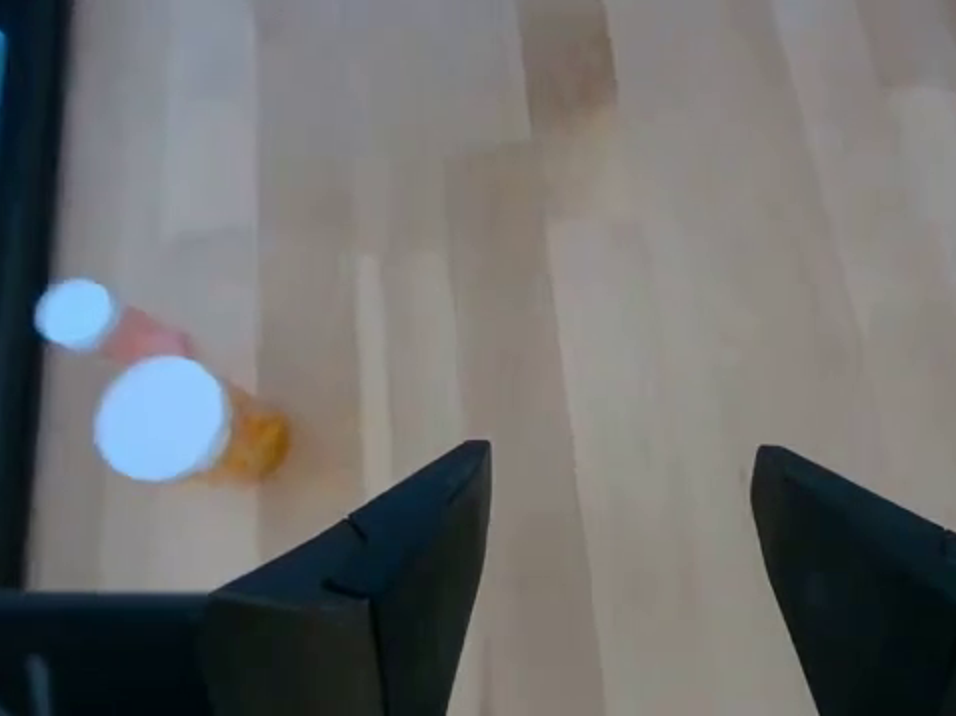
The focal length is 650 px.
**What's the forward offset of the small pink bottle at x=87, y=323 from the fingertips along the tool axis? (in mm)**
134

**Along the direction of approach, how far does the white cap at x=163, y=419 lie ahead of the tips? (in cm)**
11.0

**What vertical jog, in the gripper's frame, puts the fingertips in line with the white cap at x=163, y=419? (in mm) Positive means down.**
41

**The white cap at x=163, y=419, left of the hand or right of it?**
left

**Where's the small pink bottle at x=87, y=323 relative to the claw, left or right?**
left

